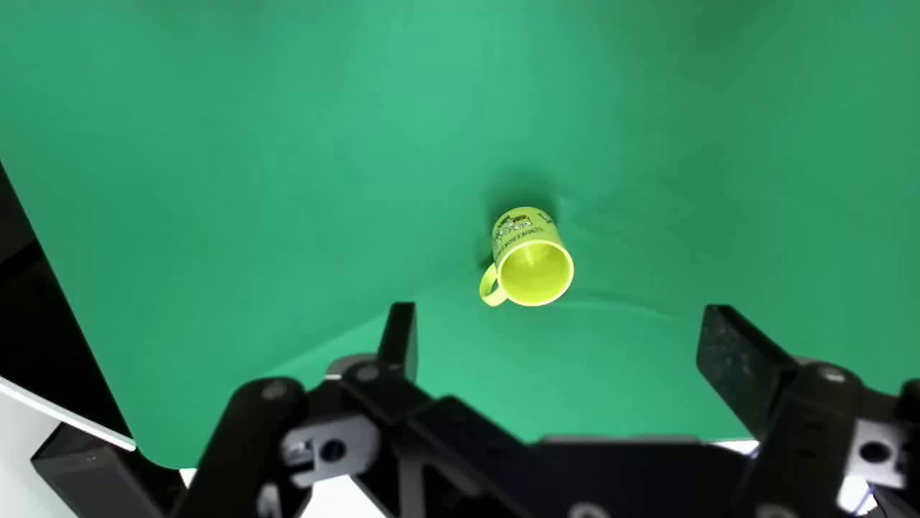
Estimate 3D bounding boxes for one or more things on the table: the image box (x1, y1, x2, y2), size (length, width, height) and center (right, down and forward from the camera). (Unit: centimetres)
- yellow-green mug: [479, 206, 574, 306], [11.1, 10.3, 9.7], [7.4, -0.4, 63.4] cm

